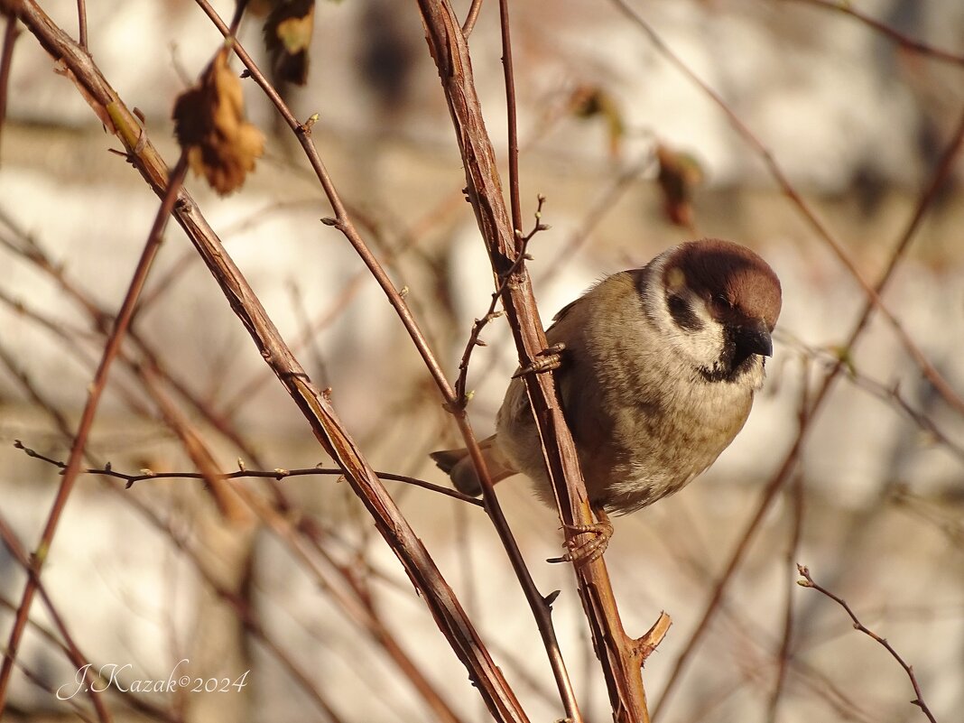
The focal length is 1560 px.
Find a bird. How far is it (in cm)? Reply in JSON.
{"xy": [645, 380], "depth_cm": 36.6}
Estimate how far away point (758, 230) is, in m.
0.448
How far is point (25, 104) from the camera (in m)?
0.397
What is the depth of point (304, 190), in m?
0.412
